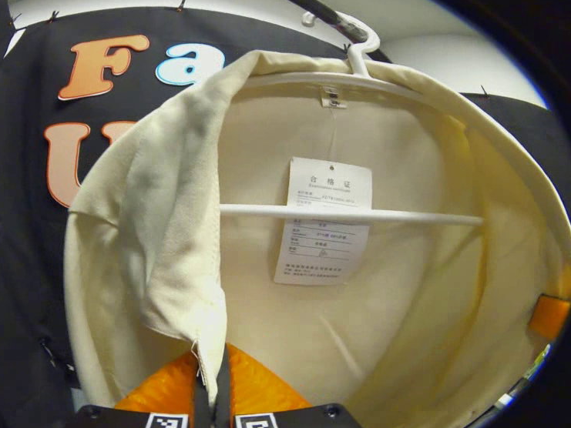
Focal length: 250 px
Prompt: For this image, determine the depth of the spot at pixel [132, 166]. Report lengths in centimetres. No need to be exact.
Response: I'd estimate 11 cm.

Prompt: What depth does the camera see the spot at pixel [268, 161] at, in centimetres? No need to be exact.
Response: I'd estimate 15 cm.

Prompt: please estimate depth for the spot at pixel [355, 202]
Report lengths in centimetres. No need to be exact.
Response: That's 15 cm.

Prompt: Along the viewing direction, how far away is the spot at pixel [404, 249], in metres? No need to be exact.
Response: Around 0.17 m.

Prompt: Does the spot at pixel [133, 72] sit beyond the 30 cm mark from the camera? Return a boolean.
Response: True

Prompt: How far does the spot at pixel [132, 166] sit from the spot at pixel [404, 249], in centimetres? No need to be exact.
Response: approx 19 cm

